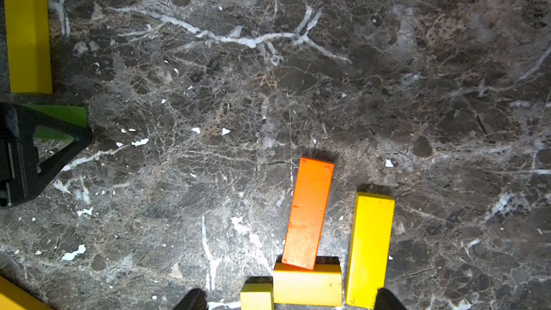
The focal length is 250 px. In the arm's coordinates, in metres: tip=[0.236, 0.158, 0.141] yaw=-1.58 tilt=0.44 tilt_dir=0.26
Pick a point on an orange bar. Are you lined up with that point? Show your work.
Orange bar: pixel (314, 179)
Spot straight below the gripper: (305, 212)
Offset right in the image ≈ 0.007 m
Offset up in the image ≈ 0.026 m
Image right, in the arm's axes = (cos(yaw), sin(yaw)) = (cos(-1.58), sin(-1.58)) = (-0.009, -1.000)
Image up, in the arm's axes = (-sin(yaw), cos(yaw)) = (1.000, -0.009)
Move = offset right · image right + offset up · image up = 0.007 · (-0.009, -1.000) + 0.026 · (1.000, -0.009) = (0.026, -0.007) m
New position = tip + move = (0.236, 0.158) + (0.026, -0.007) = (0.262, 0.151) m
Distance to move = √(0.026² + (-0.007)²) = 0.027 m
Lined up (within 0.02 m)? 0.027 ≥ 0.02, so no
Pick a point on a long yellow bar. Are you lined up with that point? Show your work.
Long yellow bar: pixel (257, 293)
Spot straight below the gripper: (305, 212)
Offset right in the image ≈ -0.042 m
Offset up in the image ≈ -0.071 m
Image right, in the arm's axes = (cos(yaw), sin(yaw)) = (cos(-1.58), sin(-1.58)) = (-0.009, -1.000)
Image up, in the arm's axes = (-sin(yaw), cos(yaw)) = (1.000, -0.009)
Move = offset right · image right + offset up · image up = -0.042 · (-0.009, -1.000) + (-0.071) · (1.000, -0.009) = (-0.071, 0.043) m
New position = tip + move = (0.236, 0.158) + (-0.071, 0.043) = (0.165, 0.201) m
Distance to move = √((-0.071)² + 0.043²) = 0.083 m
Lined up (within 0.02 m)? 0.083 ≥ 0.02, so no
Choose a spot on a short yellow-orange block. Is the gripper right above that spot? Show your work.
Short yellow-orange block: pixel (301, 286)
Spot straight below the gripper: (305, 212)
Offset right in the image ≈ -0.002 m
Offset up in the image ≈ -0.062 m
Image right, in the arm's axes = (cos(yaw), sin(yaw)) = (cos(-1.58), sin(-1.58)) = (-0.009, -1.000)
Image up, in the arm's axes = (-sin(yaw), cos(yaw)) = (1.000, -0.009)
Move = offset right · image right + offset up · image up = -0.002 · (-0.009, -1.000) + (-0.062) · (1.000, -0.009) = (-0.062, 0.003) m
New position = tip + move = (0.236, 0.158) + (-0.062, 0.003) = (0.174, 0.161) m
Distance to move = √((-0.062)² + 0.003²) = 0.062 m
Lined up (within 0.02 m)? 0.062 ≥ 0.02, so no
